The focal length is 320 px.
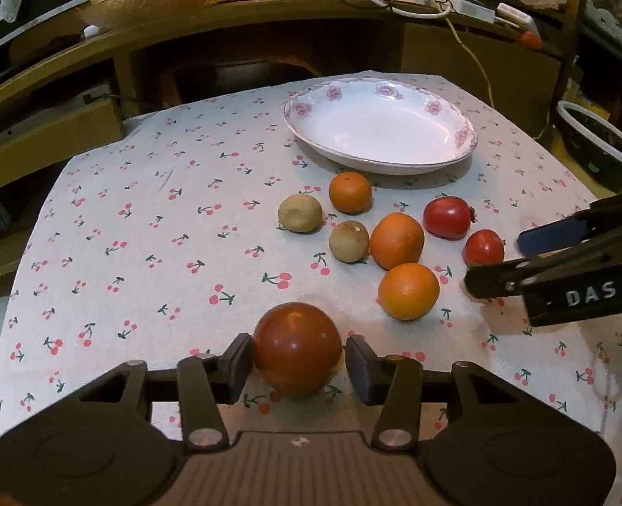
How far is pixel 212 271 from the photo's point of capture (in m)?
0.199

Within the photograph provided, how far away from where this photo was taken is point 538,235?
177 mm

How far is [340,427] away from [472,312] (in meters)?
0.106

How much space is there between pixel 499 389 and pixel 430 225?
6.08 inches

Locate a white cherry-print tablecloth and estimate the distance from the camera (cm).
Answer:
[146, 226], 22.6 cm

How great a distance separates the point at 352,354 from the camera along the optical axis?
0.125 metres

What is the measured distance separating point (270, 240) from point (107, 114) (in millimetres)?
279

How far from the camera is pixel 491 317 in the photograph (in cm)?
17.5

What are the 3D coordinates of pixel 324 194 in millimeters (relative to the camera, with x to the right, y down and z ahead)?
(11, -46, 251)

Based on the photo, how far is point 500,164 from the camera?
28.4 cm

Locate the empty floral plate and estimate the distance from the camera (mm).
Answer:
(384, 92), 333 mm

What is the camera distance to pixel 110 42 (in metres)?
0.255

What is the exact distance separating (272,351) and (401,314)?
0.076 m

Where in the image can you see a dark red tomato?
(297, 349)

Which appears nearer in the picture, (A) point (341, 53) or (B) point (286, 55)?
(B) point (286, 55)

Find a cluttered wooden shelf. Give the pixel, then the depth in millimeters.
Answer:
[254,18], 321 millimeters

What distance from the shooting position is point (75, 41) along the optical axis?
37.2 cm

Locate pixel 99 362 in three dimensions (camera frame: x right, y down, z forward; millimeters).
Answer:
(-123, 63, 151)

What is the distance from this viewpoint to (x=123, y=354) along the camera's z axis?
156 mm

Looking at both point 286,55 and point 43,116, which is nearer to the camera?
point 43,116

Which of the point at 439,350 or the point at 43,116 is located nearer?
the point at 439,350
